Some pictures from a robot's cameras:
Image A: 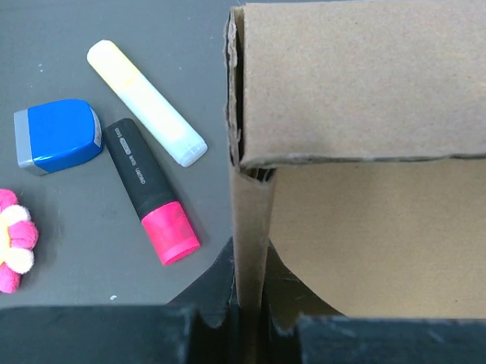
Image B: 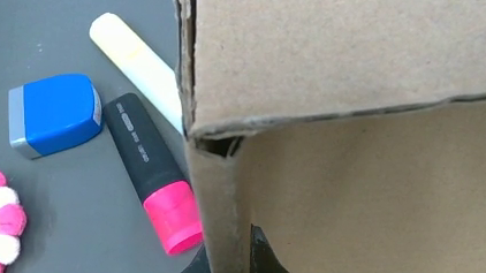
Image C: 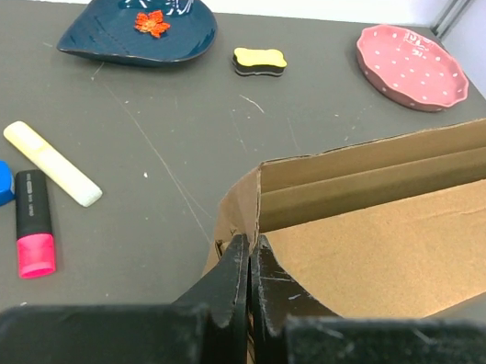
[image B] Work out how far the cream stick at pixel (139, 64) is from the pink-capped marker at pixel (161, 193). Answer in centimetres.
9.0

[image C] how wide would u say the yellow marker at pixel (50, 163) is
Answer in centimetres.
2.4

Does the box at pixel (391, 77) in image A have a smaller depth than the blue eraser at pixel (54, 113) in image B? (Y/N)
Y

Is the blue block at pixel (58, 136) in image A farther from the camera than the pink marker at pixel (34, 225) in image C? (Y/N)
N

